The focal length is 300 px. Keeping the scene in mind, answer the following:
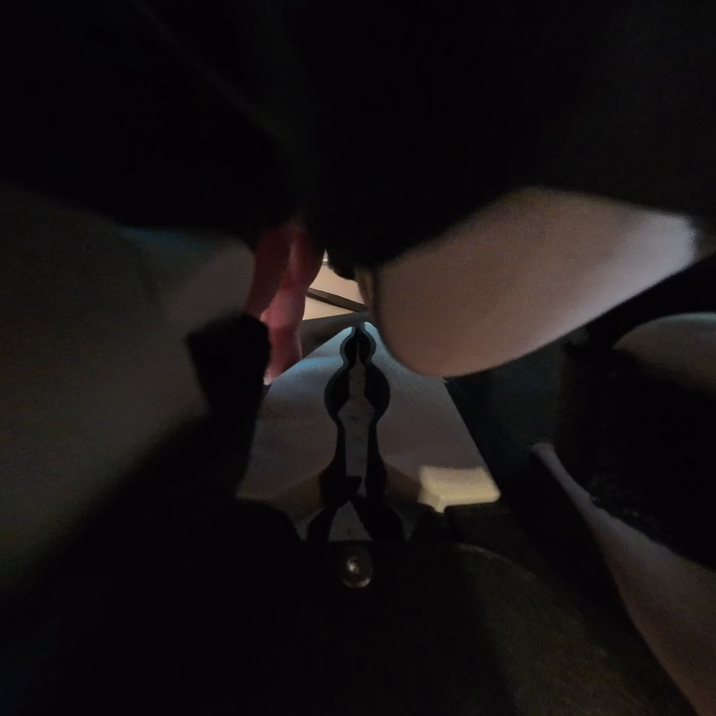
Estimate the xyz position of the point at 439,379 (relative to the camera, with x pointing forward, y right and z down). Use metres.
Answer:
(0.096, 0.026, 0.007)

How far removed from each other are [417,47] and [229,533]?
0.07 meters

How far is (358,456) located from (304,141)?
29.4cm

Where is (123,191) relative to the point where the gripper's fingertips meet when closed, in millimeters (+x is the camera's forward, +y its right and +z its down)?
(-121, -24, -1)

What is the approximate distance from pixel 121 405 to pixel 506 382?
316mm

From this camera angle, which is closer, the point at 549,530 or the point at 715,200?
the point at 715,200

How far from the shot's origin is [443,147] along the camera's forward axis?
0.03 metres

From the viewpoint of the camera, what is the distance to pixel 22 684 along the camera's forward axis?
38 millimetres

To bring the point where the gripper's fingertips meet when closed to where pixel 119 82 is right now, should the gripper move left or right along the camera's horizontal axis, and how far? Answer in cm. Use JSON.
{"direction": "left", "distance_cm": 2.1}

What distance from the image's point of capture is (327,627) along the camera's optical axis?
43 mm

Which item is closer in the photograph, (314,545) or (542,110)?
(542,110)

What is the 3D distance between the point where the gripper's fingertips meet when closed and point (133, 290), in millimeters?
121

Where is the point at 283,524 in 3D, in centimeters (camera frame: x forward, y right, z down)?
(5.8, -1.4, 3.2)

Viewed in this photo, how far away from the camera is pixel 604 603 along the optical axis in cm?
4.8

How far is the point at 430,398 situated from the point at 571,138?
70 mm

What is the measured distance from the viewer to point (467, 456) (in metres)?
0.07

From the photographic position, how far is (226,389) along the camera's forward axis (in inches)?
1.94

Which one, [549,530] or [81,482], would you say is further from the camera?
[549,530]

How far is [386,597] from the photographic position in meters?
0.05

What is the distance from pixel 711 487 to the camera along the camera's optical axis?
0.04 meters

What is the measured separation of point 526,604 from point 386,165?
0.212 feet

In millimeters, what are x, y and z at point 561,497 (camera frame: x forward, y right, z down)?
(63, 43, 29)

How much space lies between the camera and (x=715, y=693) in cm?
4.3
